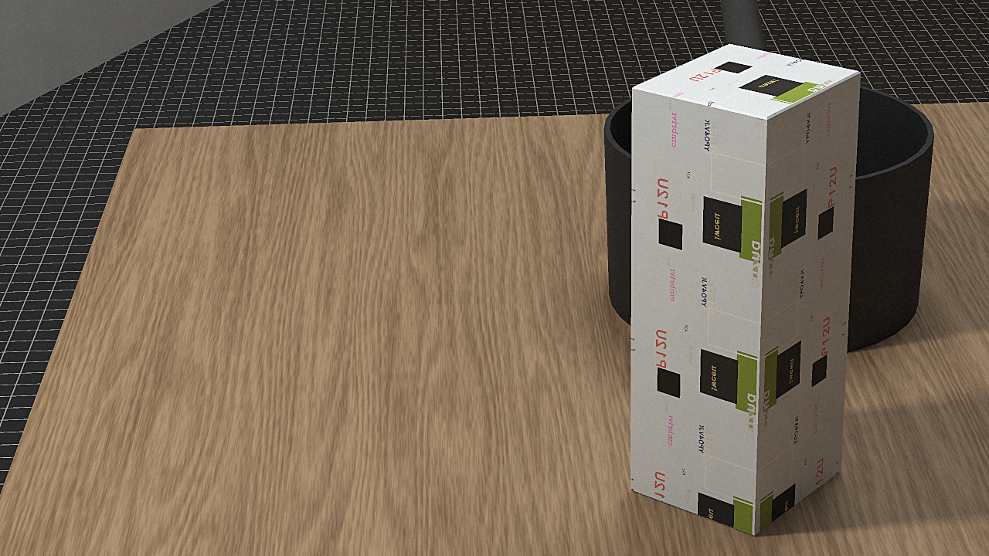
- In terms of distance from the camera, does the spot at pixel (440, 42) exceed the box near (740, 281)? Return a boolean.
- true
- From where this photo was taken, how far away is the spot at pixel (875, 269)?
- 1067 millimeters
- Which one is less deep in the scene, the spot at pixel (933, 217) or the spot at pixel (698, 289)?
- the spot at pixel (698, 289)
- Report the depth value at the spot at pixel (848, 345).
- 1078 millimeters
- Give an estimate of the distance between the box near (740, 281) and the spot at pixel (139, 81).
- 3382 millimeters
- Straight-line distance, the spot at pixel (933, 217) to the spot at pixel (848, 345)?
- 192 millimeters
